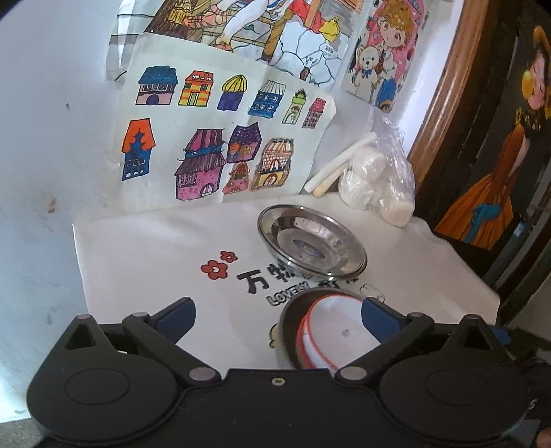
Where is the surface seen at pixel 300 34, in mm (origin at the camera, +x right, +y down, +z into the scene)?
(35, -310, 302)

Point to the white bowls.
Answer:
(330, 334)

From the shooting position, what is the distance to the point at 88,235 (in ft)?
0.839

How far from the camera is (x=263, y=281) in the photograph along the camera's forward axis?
0.308 m

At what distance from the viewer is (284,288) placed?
0.309 meters

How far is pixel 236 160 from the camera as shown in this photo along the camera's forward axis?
38.9 centimetres

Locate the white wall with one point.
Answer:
(41,172)

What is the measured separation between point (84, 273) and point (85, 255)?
2.8 centimetres

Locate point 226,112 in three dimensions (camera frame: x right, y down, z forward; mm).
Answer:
(-71, -174, 325)

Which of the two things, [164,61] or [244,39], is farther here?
[244,39]

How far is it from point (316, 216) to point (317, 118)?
19.0 cm

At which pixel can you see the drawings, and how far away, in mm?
(217,139), 346 mm

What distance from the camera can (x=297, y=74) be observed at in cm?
35.2

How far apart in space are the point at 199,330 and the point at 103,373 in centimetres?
18.4

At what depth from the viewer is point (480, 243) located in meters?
1.054

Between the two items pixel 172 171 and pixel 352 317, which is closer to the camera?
pixel 352 317

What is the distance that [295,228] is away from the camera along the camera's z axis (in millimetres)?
406

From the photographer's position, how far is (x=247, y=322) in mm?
251

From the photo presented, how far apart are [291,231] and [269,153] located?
5.69 inches

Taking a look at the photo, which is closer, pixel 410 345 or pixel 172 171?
pixel 410 345
